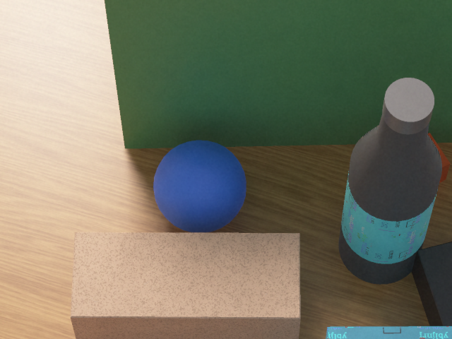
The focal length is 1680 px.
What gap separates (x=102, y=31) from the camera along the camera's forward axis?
50.97 inches

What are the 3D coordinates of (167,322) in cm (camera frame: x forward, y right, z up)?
(113.4, -3.9, -10.3)

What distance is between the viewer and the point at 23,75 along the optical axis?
1279 mm

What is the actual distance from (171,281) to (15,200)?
0.533 feet

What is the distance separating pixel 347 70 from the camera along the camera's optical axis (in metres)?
1.147

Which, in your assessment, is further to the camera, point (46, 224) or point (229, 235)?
point (46, 224)

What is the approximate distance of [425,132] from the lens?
3.378 ft

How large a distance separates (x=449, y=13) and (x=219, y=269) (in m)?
0.233

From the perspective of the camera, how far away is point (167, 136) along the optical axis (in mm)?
1235

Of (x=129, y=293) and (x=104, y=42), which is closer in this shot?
(x=129, y=293)

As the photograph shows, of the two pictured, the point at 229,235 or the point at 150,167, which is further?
the point at 150,167

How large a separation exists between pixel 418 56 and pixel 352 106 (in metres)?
0.084

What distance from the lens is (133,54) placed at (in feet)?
3.678

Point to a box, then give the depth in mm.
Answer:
(186,285), 1135 mm

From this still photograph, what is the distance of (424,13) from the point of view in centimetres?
107.8

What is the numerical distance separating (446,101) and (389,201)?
143 mm

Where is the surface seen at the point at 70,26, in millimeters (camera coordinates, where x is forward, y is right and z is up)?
(1297, -120, 111)

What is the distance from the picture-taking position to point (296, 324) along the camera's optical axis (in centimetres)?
113.6
